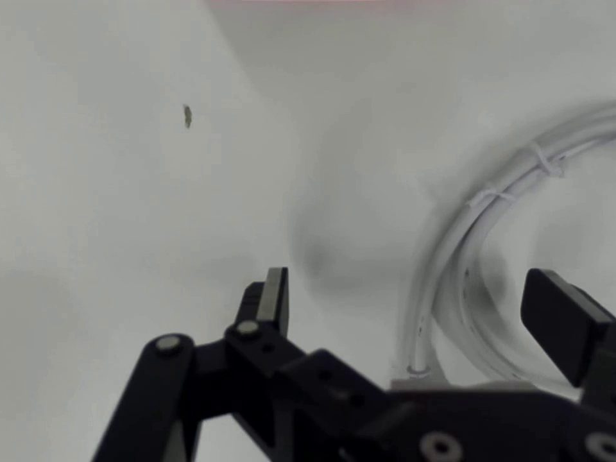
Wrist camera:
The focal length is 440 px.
Prompt: Is the point at [131, 221] nearer than 10 cm to the camera or not? (Y/N)
Response: N.

Prompt: How far apart, point to point, are the point at [131, 221] and the point at [367, 409] in centimeters? Just the number.
Response: 12.3

Prompt: How far away from the viewer does the point at [104, 307] sit in centimeters? Just the number.
Response: 17.9

Prompt: checking depth order, the point at [188, 196] or the point at [568, 369] nearer the camera?
Response: point at [568, 369]

